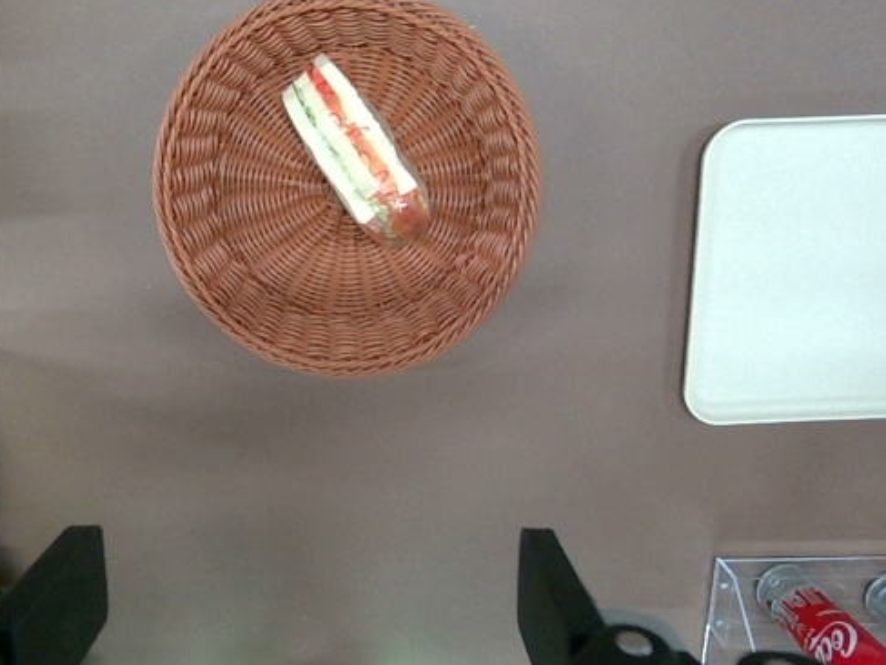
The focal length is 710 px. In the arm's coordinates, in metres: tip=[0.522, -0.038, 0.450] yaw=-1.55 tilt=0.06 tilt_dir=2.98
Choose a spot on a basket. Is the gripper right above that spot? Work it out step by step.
Basket: at (262, 240)
Going straight down, the gripper lands at: (357, 259)
Offset right in the picture: about -0.079 m
Offset up in the picture: about 0.016 m
Picture right, in the arm's axes = (cos(yaw), sin(yaw)) = (cos(-1.55), sin(-1.55)) = (0.021, -1.000)
Picture up, in the arm's axes = (-sin(yaw), cos(yaw)) = (1.000, 0.021)
Move = offset right * picture right + offset up * picture up = -0.079 * (0.021, -1.000) + 0.016 * (1.000, 0.021) = (0.014, 0.079) m
New position = tip + move = (0.522, -0.038) + (0.014, 0.079) = (0.536, 0.041) m
Distance to move = sqrt(0.014^2 + 0.079^2) = 0.080 m
Lined up (within 0.02 m)? 0.080 >= 0.02, so no
